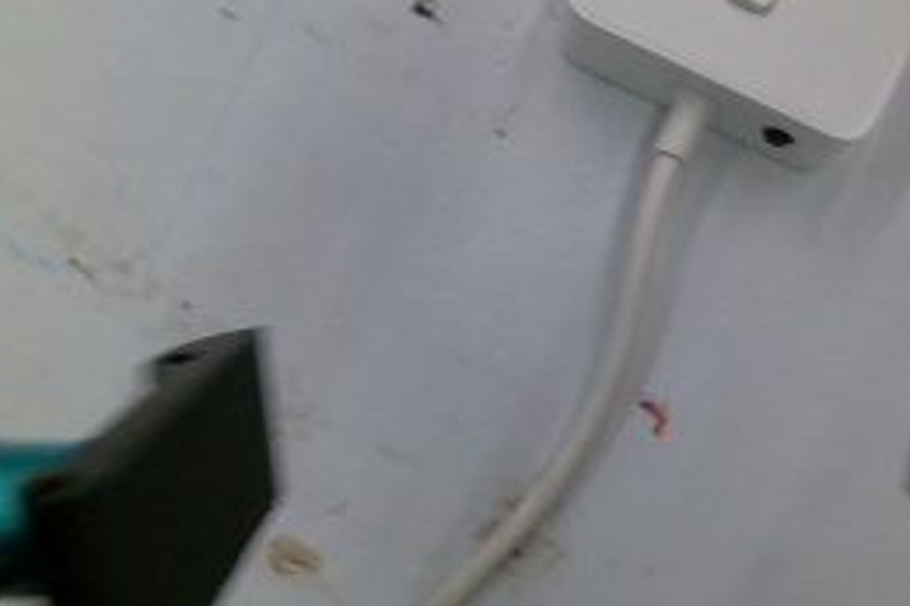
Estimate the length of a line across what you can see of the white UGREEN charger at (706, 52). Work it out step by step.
Actual size: about 8.8 cm
Opposite edges: (568, 52), (908, 52)
Size in pixels = 908 - 568 = 340 px
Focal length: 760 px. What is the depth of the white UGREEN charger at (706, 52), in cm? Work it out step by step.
Distance = focal length * actual size / size in pixels = 760 * 8.8 / 340 = 19.7 cm
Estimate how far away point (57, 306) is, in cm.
22.3
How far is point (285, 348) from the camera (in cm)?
22.2
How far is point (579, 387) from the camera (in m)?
0.221
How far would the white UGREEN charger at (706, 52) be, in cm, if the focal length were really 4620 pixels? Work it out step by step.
Distance = focal length * actual size / size in pixels = 4620 * 8.8 / 340 = 119.6 cm
